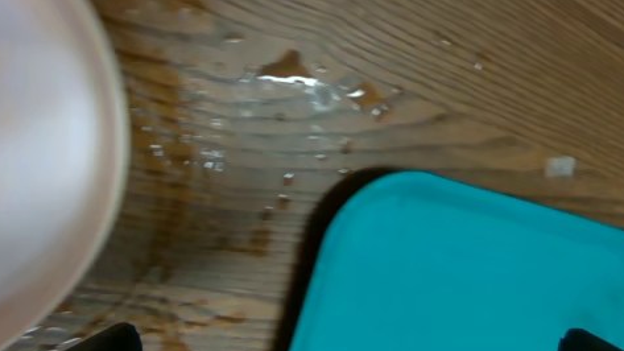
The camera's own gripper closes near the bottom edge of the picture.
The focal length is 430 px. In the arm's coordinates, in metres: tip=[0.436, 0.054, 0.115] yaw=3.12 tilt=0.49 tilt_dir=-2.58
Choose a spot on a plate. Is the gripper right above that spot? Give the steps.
Plate: at (4, 155)
Where the gripper would land: (244, 219)
Gap right in the picture ≈ -0.088 m
Gap up in the picture ≈ 0.034 m
Picture right, in the arm's axes = (cos(yaw), sin(yaw)) = (cos(3.12), sin(3.12)) = (-1.000, 0.022)
Picture up, in the arm's axes = (-sin(yaw), cos(yaw)) = (-0.022, -1.000)
Move = gap right * picture right + gap up * picture up = -0.088 * (-1.000, 0.022) + 0.034 * (-0.022, -1.000) = (0.087, -0.036) m
New position = tip + move = (0.436, 0.054) + (0.087, -0.036) = (0.523, 0.018) m
Distance to move = sqrt(0.087^2 + (-0.036)^2) = 0.094 m
Lined up (within 0.02 m)? 0.094 >= 0.02, so no
